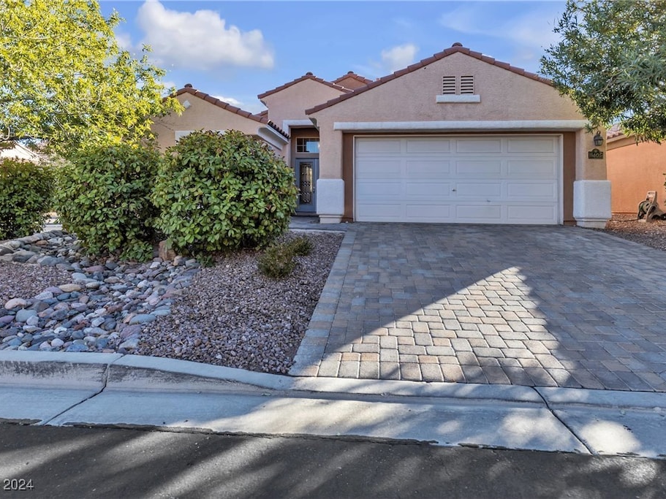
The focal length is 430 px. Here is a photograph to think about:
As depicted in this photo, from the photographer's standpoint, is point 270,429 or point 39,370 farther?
point 39,370

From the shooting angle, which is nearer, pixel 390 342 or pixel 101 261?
pixel 390 342

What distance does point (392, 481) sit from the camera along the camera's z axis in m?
2.38

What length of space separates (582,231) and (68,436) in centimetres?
1098

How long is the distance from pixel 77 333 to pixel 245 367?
2.07 m

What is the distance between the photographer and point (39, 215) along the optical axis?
8.32m

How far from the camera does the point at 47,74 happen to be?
8.85 m

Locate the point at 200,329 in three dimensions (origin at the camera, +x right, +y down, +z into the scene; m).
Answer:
(-1.36, 0.82, 4.47)

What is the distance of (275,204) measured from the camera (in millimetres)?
6383

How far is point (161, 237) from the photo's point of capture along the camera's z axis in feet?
24.4

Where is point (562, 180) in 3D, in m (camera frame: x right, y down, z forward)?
(6.16, -1.85, 11.46)

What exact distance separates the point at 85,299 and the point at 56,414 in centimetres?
263

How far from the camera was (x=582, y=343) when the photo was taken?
162 inches

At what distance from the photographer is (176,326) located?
4.56m

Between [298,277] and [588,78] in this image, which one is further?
[588,78]

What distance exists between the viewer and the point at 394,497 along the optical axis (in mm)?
2267

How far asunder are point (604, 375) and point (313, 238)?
20.1 feet

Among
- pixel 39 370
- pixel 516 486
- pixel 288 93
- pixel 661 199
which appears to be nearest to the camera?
pixel 516 486

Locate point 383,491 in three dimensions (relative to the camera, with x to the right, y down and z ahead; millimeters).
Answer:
(272, 1301, 2315)

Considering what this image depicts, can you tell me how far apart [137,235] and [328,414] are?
516cm

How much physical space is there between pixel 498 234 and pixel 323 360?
732cm

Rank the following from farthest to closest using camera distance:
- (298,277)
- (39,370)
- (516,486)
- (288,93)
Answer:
1. (288,93)
2. (298,277)
3. (39,370)
4. (516,486)

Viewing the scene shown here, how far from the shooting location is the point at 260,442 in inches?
109
